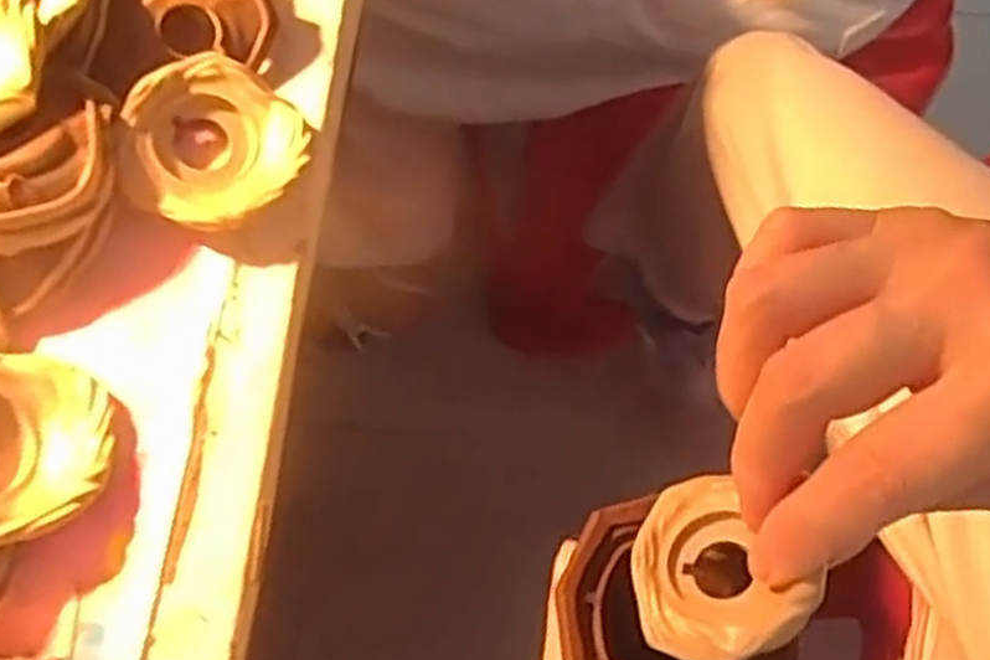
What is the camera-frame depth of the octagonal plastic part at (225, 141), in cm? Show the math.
Edges: (118, 141), (311, 141)
True span across the line of sight: about 5.5 cm
Apparent span = 311 - 118 = 193 px
Focal length: about 970 px
Depth = focal length * true span / apparent span = 970 * 5.5 / 193 = 27.6 cm
